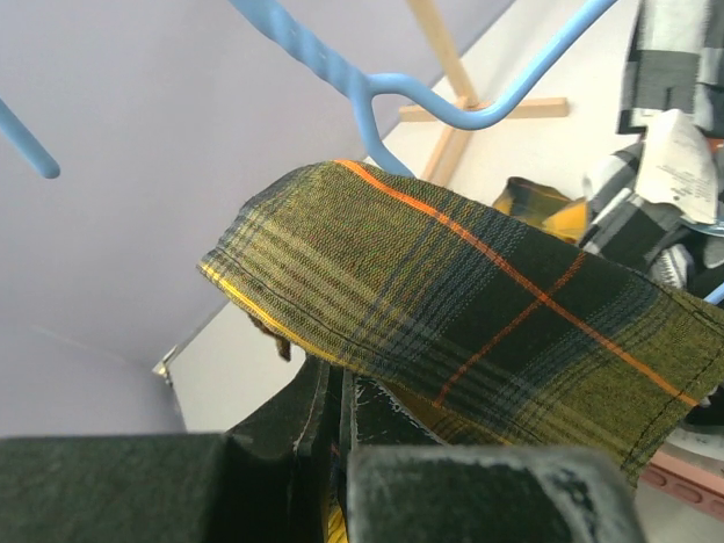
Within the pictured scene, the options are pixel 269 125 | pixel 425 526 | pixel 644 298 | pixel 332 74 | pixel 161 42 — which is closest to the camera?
pixel 425 526

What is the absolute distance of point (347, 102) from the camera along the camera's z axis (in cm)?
75.8

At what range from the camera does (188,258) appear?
76.0 centimetres

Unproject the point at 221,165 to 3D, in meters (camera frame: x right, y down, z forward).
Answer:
(-0.221, -0.166, 0.708)

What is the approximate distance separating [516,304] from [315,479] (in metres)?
0.057

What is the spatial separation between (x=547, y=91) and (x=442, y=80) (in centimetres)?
20.6

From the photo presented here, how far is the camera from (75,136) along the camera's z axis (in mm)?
594

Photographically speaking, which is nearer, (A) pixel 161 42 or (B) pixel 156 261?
(A) pixel 161 42

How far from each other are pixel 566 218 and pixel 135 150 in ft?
1.872

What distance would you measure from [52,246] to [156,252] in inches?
5.46

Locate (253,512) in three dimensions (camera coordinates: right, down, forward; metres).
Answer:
(-0.011, 0.025, 0.047)

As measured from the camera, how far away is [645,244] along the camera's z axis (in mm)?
261

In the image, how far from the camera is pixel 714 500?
0.680 feet

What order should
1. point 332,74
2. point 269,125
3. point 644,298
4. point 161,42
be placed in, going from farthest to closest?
point 269,125 > point 161,42 > point 644,298 > point 332,74

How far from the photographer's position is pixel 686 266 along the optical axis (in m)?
0.247

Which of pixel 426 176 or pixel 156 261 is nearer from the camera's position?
pixel 426 176

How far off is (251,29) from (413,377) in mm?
662

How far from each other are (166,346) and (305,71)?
0.539 meters

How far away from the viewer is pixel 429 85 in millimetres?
803

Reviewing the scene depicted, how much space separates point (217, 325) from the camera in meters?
0.777

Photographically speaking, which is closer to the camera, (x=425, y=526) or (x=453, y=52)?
(x=425, y=526)

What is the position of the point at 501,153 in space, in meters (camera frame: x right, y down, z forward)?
(0.191, -0.161, 0.614)

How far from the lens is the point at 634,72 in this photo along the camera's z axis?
321 mm
